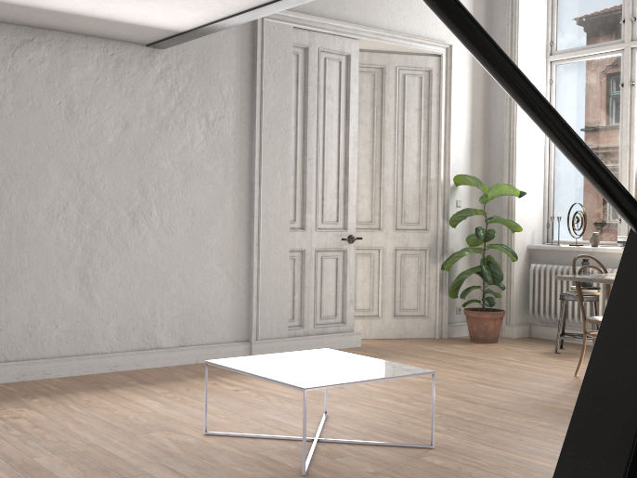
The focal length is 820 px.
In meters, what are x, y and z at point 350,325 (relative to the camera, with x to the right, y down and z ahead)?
(0.29, 0.79, 7.59)

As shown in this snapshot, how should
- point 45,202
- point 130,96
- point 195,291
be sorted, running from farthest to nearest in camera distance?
point 195,291 → point 130,96 → point 45,202

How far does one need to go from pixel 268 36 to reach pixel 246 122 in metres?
0.77

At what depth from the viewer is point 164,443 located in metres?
4.16

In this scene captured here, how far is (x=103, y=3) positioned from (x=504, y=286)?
15.8ft

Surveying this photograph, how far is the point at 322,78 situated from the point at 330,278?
5.89 ft

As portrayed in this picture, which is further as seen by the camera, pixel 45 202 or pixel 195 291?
pixel 195 291

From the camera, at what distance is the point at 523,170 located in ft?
27.9

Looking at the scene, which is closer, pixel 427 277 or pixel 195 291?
pixel 195 291

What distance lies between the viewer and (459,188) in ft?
27.7

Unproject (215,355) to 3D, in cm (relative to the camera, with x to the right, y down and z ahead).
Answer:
(-83, 93, 661)

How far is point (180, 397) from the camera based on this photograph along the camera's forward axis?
17.2 feet

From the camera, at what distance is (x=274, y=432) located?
14.6 ft

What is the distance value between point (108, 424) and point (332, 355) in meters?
1.30

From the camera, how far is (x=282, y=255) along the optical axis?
277 inches

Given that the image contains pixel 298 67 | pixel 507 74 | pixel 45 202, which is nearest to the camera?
pixel 507 74

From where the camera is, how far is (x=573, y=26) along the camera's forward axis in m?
8.52

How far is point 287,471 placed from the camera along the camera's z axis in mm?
3778

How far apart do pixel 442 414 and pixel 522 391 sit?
1.02 metres

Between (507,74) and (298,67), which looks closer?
(507,74)

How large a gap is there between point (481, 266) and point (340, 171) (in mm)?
1804

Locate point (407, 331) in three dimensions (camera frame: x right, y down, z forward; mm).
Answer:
(868, 914, 8216)

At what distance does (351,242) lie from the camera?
7.55 m
